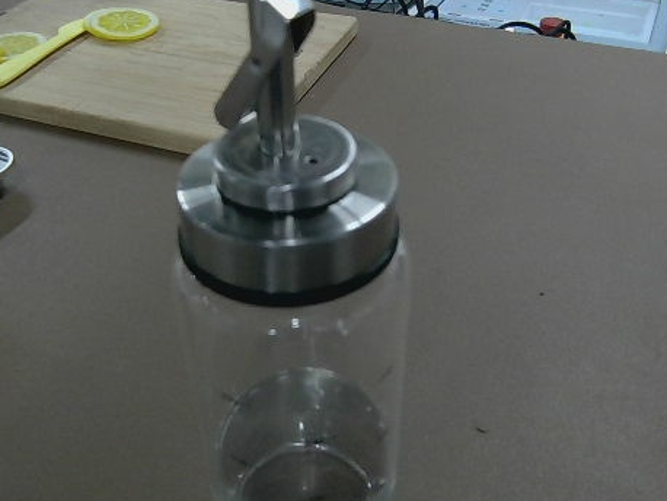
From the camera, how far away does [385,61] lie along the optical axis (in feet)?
1.89

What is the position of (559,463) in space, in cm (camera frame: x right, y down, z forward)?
(9.3, 8.7, 28.4)

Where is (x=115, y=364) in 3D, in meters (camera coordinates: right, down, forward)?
(-0.104, 0.055, 0.323)

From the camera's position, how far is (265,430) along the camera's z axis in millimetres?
165

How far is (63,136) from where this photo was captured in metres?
0.48

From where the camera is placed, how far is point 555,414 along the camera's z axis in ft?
0.99

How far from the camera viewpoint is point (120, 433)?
294 millimetres

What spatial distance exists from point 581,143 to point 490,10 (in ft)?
1.49

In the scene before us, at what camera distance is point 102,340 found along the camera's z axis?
33.5 cm

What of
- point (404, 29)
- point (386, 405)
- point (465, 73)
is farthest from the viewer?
point (404, 29)

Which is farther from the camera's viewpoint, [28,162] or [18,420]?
[28,162]

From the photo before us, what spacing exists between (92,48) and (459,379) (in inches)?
16.84

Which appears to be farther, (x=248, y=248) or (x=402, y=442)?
(x=402, y=442)

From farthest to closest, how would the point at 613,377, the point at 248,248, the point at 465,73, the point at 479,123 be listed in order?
the point at 465,73 > the point at 479,123 > the point at 613,377 > the point at 248,248

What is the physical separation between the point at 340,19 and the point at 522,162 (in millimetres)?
245

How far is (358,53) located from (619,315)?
340mm

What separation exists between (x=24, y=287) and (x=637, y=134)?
1.357ft

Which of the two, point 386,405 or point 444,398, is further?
point 444,398

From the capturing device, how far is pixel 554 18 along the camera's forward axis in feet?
2.55

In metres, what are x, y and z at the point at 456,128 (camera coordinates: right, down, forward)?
(0.089, -0.089, 0.489)

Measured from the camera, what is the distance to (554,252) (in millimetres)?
384

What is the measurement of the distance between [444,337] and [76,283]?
199 millimetres

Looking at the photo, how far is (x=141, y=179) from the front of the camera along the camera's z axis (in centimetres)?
44.0
